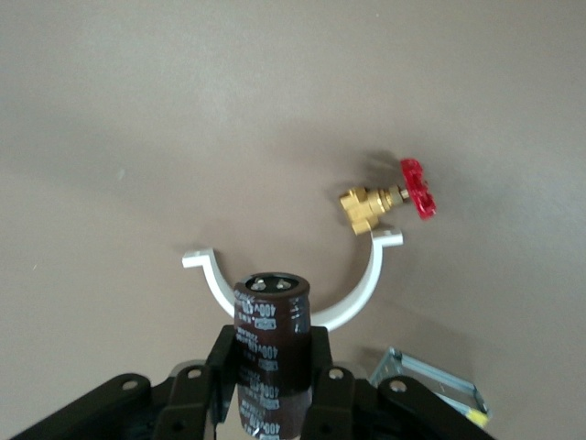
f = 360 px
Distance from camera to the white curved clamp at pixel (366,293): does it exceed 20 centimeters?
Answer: Yep
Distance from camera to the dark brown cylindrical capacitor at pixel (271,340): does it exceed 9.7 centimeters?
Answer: Yep
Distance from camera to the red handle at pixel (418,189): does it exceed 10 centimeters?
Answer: Yep
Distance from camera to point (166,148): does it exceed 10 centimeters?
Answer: Yep
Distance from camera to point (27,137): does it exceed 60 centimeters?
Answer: Nope
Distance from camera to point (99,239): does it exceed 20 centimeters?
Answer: Yep
